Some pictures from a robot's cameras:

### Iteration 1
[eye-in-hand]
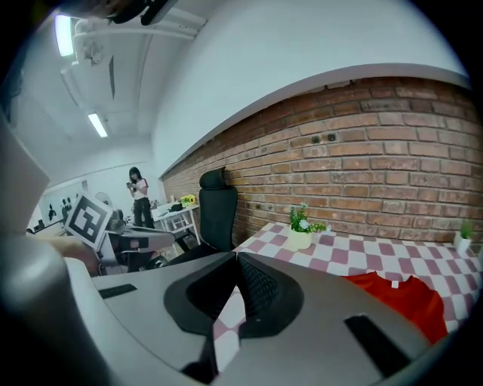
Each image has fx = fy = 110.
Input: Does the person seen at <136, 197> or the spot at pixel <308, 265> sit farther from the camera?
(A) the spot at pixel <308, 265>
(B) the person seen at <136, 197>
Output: (B) the person seen at <136, 197>
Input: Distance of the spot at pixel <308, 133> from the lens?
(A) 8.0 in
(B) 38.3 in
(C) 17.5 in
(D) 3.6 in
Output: (C) 17.5 in
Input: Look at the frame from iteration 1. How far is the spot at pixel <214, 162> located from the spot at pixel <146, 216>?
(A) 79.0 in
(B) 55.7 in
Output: (A) 79.0 in

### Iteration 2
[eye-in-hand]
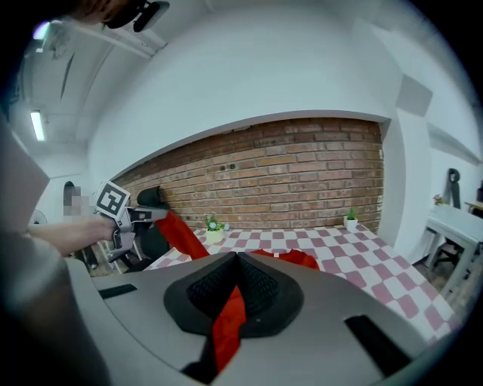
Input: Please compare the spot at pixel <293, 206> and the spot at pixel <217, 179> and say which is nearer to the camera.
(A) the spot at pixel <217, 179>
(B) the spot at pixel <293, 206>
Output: (B) the spot at pixel <293, 206>
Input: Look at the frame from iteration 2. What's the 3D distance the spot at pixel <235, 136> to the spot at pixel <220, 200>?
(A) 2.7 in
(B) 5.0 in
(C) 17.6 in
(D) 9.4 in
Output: (C) 17.6 in
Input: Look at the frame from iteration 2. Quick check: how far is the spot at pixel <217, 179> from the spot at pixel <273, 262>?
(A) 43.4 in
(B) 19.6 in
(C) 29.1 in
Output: (C) 29.1 in

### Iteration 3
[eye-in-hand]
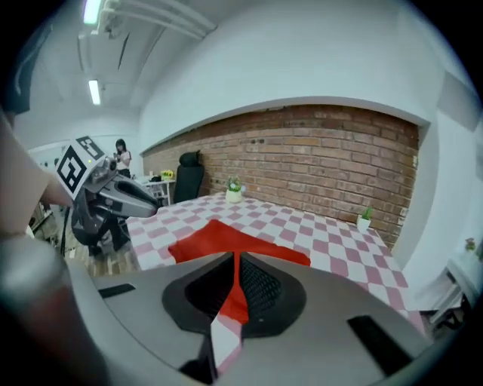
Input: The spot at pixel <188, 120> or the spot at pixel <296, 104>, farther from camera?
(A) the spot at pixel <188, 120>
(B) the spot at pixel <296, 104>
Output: (A) the spot at pixel <188, 120>
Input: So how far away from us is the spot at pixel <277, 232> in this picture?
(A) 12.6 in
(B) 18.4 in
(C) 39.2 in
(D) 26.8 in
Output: (B) 18.4 in
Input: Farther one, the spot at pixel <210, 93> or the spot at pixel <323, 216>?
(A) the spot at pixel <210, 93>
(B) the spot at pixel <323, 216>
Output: (A) the spot at pixel <210, 93>
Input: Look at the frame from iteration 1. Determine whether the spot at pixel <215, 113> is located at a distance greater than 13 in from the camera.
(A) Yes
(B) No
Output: (A) Yes

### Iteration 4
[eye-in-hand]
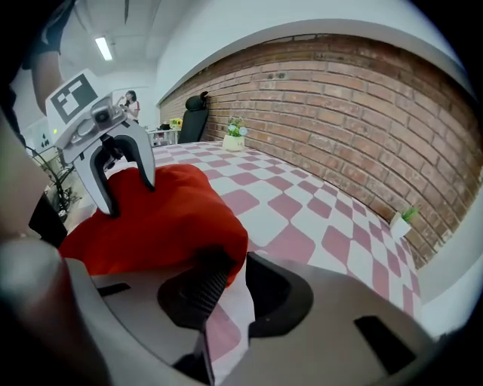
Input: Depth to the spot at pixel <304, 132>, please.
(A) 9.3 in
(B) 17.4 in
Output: (B) 17.4 in
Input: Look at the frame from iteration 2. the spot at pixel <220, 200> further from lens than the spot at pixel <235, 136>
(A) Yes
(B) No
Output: (A) Yes
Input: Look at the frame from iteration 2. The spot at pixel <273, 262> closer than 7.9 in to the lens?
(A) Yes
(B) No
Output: (A) Yes
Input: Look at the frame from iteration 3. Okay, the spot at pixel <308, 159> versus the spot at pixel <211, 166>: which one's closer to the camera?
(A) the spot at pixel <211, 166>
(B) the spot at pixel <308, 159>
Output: (B) the spot at pixel <308, 159>
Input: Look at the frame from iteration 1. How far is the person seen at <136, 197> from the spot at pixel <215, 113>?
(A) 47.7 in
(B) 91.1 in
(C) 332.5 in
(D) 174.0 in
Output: (B) 91.1 in
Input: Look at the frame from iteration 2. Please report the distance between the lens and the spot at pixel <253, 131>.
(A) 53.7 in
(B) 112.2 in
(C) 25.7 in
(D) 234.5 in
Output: (C) 25.7 in
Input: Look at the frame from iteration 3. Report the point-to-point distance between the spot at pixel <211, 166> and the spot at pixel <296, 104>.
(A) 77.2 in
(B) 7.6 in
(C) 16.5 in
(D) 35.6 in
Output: (D) 35.6 in
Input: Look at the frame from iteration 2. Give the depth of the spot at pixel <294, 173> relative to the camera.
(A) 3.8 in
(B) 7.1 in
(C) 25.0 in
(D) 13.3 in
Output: (C) 25.0 in
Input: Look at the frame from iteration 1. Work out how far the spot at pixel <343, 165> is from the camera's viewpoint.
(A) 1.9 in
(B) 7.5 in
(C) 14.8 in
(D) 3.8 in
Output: (C) 14.8 in
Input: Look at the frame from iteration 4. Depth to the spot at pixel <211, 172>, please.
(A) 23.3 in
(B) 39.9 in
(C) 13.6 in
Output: (C) 13.6 in
